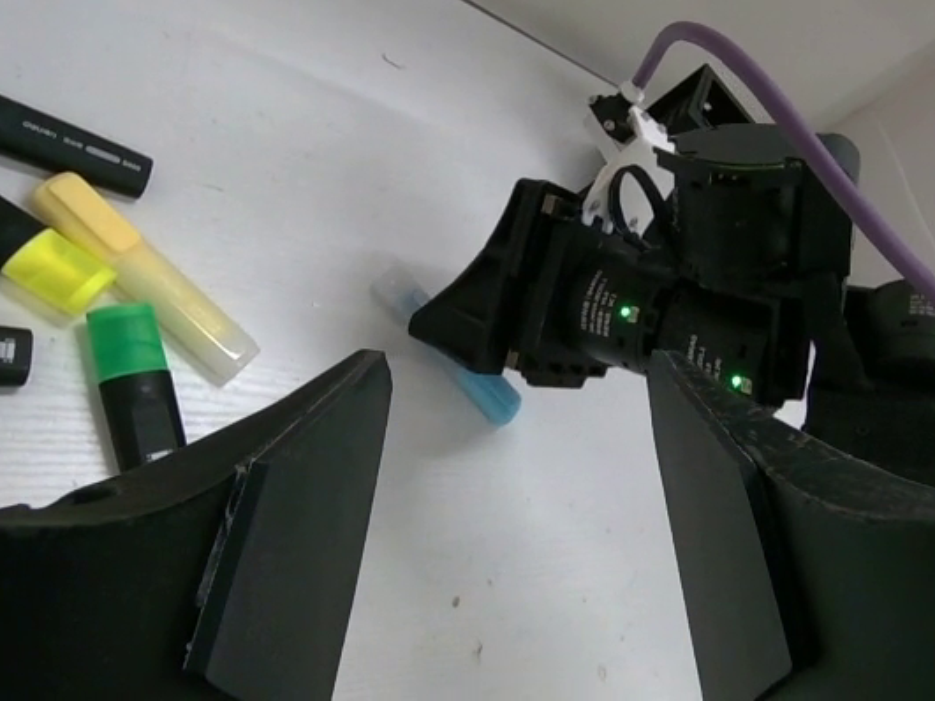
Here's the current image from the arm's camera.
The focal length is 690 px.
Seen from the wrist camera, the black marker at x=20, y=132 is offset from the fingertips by 22.0 centimeters to the left.
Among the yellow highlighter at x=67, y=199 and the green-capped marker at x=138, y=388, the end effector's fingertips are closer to the green-capped marker.
